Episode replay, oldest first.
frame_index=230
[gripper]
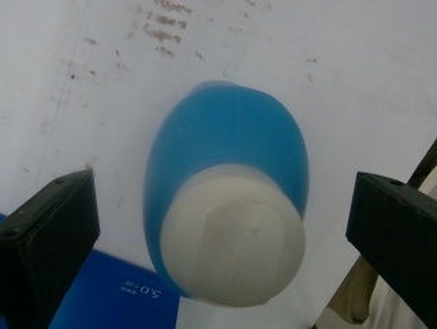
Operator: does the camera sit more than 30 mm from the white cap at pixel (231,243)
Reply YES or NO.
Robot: YES
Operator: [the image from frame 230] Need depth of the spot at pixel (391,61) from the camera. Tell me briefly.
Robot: Its depth is about 242 mm.
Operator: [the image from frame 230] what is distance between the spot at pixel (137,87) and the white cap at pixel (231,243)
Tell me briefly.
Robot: Best guess: 207 mm.
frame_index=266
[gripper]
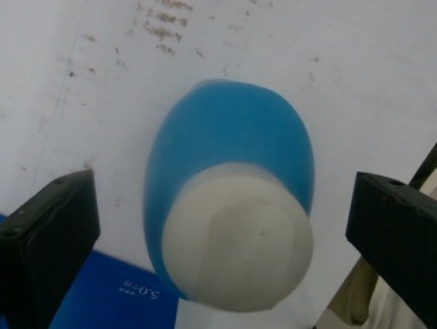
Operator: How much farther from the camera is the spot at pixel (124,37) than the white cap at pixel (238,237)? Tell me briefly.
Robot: 170 mm.
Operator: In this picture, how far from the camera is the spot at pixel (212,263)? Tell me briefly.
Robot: Around 57 mm.
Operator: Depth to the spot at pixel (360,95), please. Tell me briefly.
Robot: I'd estimate 245 mm.
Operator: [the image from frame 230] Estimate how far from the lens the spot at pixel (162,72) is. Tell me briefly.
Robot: It's roughly 235 mm from the lens.
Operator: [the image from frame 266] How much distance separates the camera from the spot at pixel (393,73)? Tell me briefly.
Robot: Looks like 242 mm.
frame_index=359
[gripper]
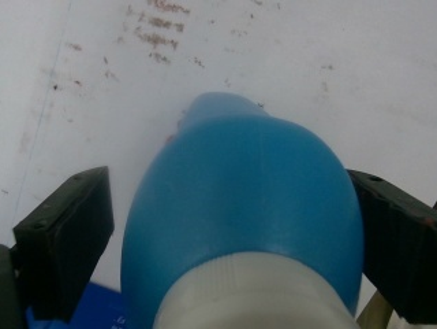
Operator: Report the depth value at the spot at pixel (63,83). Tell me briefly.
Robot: About 202 mm from the camera.
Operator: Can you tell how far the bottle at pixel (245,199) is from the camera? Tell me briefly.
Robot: Roughly 66 mm from the viewpoint.
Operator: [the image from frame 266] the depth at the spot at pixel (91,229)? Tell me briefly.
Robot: 94 mm from the camera.
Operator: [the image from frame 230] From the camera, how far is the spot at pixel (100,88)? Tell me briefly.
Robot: That's 235 mm.
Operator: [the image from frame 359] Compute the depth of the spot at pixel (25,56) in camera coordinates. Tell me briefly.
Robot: Looks like 197 mm.
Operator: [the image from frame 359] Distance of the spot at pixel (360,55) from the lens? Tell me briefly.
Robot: Its depth is about 210 mm.
